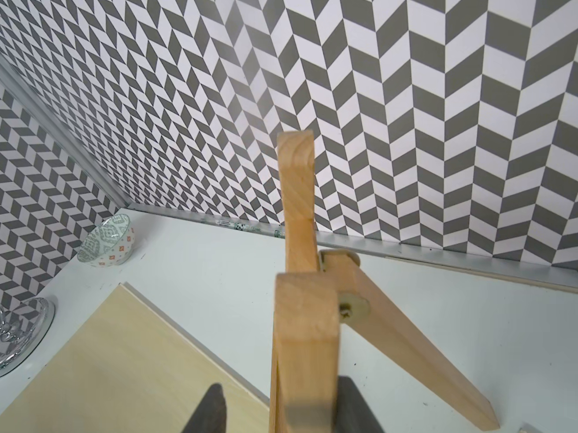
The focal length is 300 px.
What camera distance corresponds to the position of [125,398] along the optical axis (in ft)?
1.14

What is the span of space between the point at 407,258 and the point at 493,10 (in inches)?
9.75

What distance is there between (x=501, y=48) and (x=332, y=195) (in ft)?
0.69

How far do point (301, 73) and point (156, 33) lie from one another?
0.18 m

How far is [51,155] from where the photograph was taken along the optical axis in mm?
631

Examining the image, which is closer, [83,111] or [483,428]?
[483,428]

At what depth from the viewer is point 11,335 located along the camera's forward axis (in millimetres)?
477

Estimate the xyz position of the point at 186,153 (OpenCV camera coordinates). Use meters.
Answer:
(-0.171, -0.097, 0.474)

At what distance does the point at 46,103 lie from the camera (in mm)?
572

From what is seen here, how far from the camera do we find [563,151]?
269 millimetres

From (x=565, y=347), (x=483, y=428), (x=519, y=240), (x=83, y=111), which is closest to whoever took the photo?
(x=483, y=428)

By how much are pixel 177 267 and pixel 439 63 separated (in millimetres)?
440

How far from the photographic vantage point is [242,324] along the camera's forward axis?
0.38 metres

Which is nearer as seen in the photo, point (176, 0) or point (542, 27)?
point (542, 27)

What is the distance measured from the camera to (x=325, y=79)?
0.973ft

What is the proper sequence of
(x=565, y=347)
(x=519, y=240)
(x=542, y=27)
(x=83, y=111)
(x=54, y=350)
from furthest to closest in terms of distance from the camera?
(x=83, y=111), (x=54, y=350), (x=519, y=240), (x=565, y=347), (x=542, y=27)

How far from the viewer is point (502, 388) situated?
27.8 centimetres

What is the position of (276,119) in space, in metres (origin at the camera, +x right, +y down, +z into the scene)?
(-0.016, -0.106, 0.352)

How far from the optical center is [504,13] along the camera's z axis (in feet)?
0.73

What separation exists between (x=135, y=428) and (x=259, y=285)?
21.9cm

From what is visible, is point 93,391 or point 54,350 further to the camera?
point 54,350

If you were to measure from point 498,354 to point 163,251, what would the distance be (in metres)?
0.49

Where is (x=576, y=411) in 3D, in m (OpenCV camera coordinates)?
(0.221, 0.142, 0.259)
